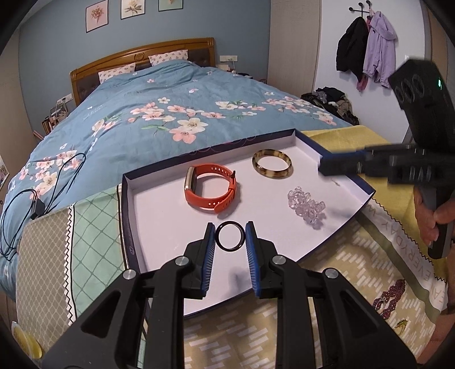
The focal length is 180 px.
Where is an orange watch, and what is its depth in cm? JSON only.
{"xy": [218, 204], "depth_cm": 18.9}
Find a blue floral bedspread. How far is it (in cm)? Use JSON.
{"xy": [174, 108], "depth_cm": 66.6}
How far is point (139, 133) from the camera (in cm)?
43.7
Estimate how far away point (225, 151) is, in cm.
26.1
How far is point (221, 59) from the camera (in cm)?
191.7
